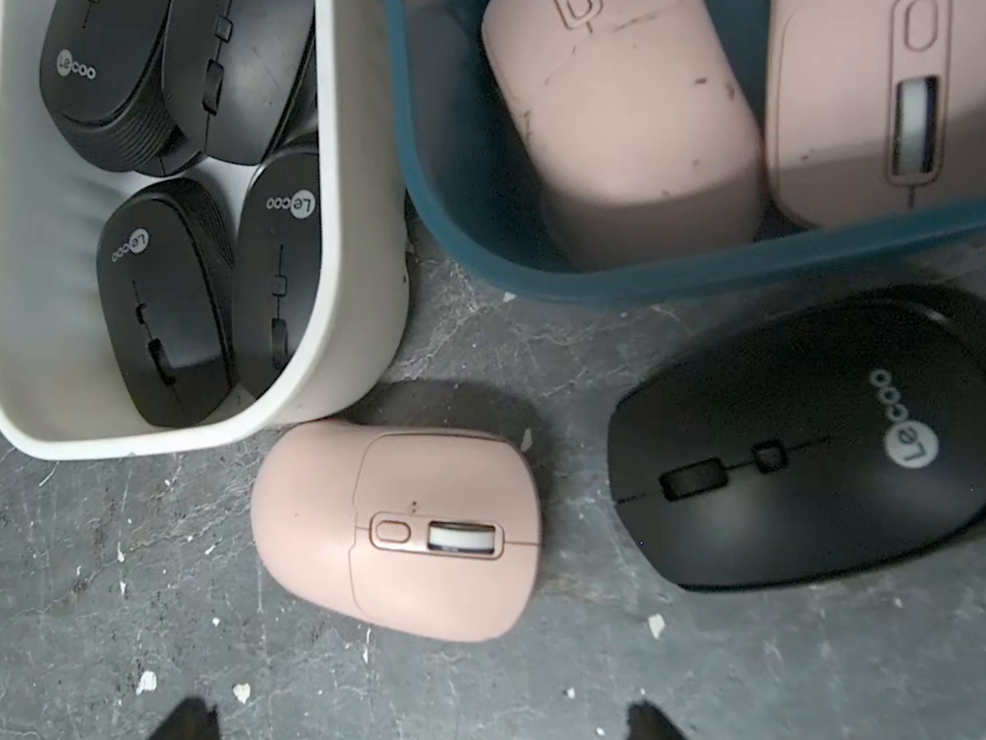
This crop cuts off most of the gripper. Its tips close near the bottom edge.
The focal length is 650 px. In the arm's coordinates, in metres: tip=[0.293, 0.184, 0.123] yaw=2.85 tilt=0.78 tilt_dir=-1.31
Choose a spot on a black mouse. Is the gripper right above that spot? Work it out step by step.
Black mouse: pixel (836, 436)
Where the gripper would land: (601, 607)
Offset right in the image ≈ 0.061 m
Offset up in the image ≈ 0.043 m
Image right, in the arm's axes = (cos(yaw), sin(yaw)) = (cos(2.85), sin(2.85)) = (-0.958, 0.287)
Image up, in the arm's axes = (-sin(yaw), cos(yaw)) = (-0.287, -0.958)
Move = offset right × image right + offset up × image up = 0.061 × (-0.958, 0.287) + 0.043 × (-0.287, -0.958) = (-0.071, -0.024) m
Target = tip + move = (0.293, 0.184) + (-0.071, -0.024) = (0.222, 0.160) m
Distance to move = √((-0.071)² + (-0.024)²) = 0.075 m
Lined up (within 0.02 m)? 0.075 ≥ 0.02, so no
